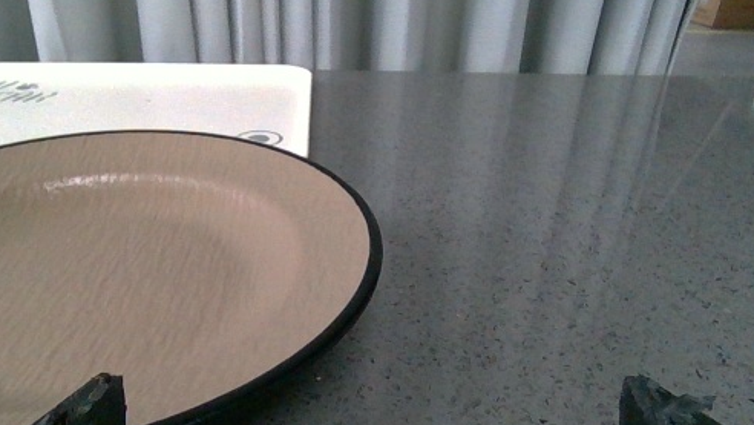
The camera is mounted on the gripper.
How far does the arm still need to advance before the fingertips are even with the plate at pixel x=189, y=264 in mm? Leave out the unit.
146
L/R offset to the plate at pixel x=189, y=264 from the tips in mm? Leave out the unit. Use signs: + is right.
-60
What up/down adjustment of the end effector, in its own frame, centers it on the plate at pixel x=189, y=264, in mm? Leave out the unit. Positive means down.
63
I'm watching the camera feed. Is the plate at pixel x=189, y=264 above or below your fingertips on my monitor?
above
